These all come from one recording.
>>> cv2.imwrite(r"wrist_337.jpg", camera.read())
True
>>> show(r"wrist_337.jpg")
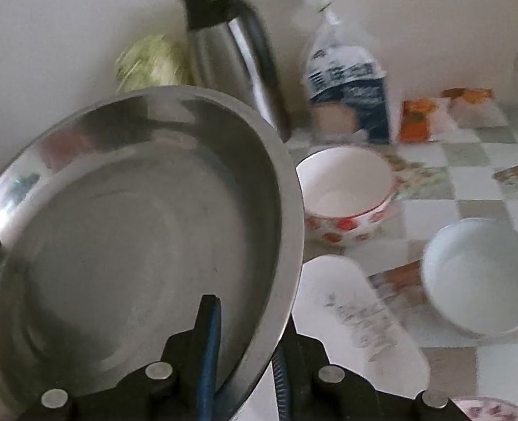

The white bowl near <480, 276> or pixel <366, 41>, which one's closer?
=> the white bowl near <480, 276>
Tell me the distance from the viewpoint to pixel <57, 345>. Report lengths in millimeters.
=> 153 mm
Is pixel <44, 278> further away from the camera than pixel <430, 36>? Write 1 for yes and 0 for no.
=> 0
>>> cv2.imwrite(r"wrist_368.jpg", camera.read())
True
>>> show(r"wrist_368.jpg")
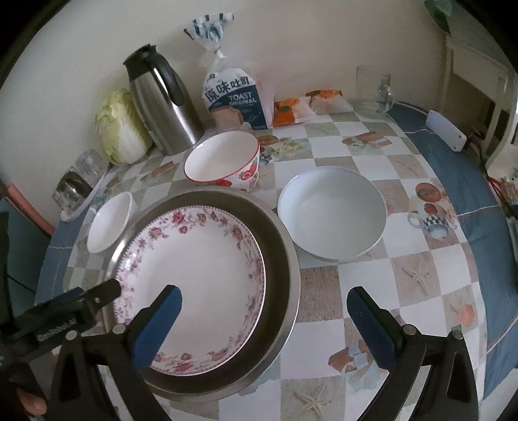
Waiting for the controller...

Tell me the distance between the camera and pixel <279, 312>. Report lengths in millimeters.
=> 147 mm
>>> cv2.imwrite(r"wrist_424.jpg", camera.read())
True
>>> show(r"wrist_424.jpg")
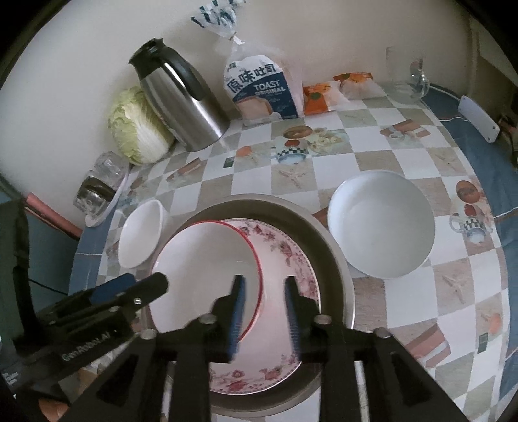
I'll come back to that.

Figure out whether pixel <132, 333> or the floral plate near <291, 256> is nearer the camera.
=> pixel <132, 333>
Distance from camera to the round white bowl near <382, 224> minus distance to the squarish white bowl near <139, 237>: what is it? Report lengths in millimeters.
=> -124 mm
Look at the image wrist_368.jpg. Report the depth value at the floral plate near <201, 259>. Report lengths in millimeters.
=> 213 mm
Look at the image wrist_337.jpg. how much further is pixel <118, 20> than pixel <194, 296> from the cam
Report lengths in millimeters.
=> 395 mm
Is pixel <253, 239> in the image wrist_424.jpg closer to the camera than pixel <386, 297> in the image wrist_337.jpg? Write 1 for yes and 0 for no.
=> 1
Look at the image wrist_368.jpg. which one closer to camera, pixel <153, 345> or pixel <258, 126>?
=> pixel <153, 345>
